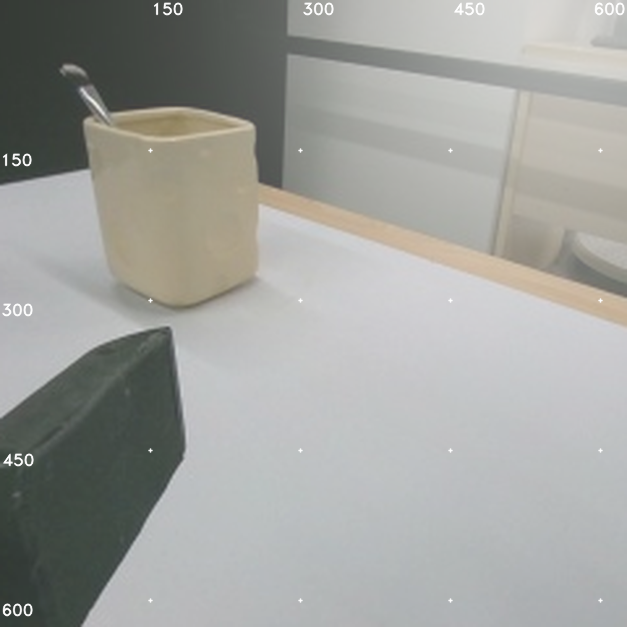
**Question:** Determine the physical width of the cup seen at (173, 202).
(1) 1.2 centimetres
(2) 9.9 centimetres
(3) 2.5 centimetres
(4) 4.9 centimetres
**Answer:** 2

